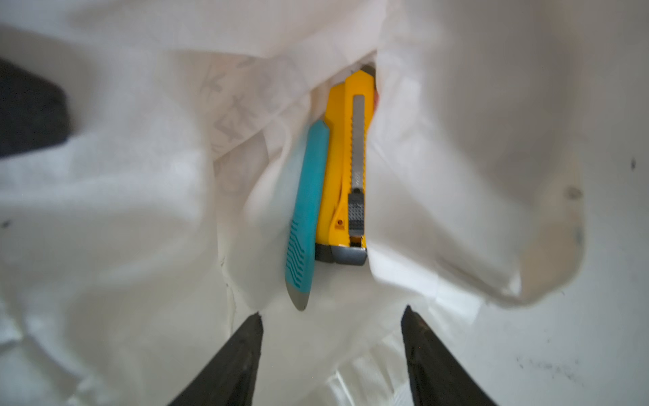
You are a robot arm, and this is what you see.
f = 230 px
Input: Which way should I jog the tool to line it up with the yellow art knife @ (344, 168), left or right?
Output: right
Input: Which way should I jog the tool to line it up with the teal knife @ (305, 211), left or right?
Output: left
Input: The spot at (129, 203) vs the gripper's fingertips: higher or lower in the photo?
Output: higher
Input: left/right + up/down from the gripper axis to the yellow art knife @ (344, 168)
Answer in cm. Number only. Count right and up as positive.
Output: [1.2, 2.5]
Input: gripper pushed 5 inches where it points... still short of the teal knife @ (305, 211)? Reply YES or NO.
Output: NO
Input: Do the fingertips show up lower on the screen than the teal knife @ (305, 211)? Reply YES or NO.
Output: YES
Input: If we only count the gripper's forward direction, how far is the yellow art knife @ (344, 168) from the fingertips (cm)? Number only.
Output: 11.6
